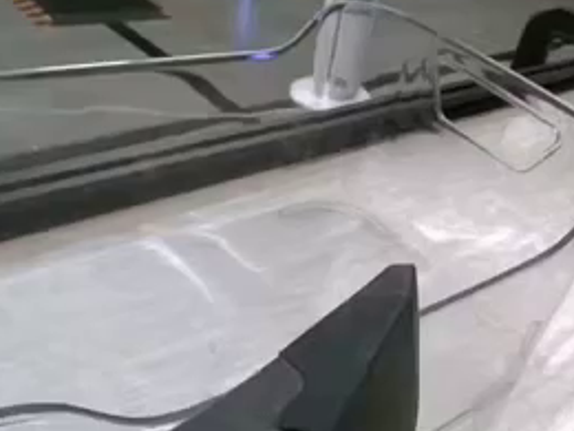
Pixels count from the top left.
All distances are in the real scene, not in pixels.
> Please give distance of the spot at pixel (511, 275) from the spot at pixel (283, 200).
About 128 millimeters apart.
> Please give distance of the spot at pixel (179, 410) from the spot at pixel (449, 162).
About 251 millimeters apart.
> Please give distance of the spot at pixel (144, 416) from the spot at pixel (332, 295).
About 100 millimeters apart.
> depth of the spot at pixel (190, 14)
The camera is 2939 millimeters from the spot at pixel (190, 14).
> Compare the depth of the spot at pixel (179, 410) and the spot at pixel (283, 200); which is closer to the camera?
the spot at pixel (179, 410)
> Would the spot at pixel (144, 416) be more than 490 millimeters from the camera in this shot? Write 1 for yes and 0 for no.
0
> What's the distance to the spot at pixel (449, 162) from the camera position?
Maybe 455 millimeters.
> Tell me how far into the scene the spot at pixel (332, 295) sits, measured from the camera.
Roughly 335 millimeters.
